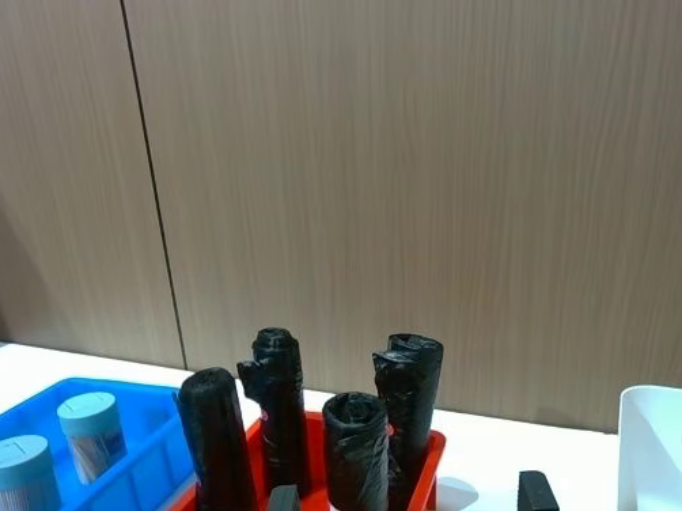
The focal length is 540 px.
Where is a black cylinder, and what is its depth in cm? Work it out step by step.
Pixel: (355, 417)
Endpoints: (330, 504), (387, 503)
Size in pixels = √((387 − 330)² + (504 − 503)²) = 57 px
Real size ≈ 3.7 cm
Depth = focal length × real size / size in pixels = 540 × 3.7 / 57 = 35.1 cm
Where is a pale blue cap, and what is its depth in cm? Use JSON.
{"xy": [11, 462], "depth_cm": 40.1}
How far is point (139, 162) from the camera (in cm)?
66.8
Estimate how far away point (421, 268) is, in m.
0.604
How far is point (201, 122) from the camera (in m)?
0.624
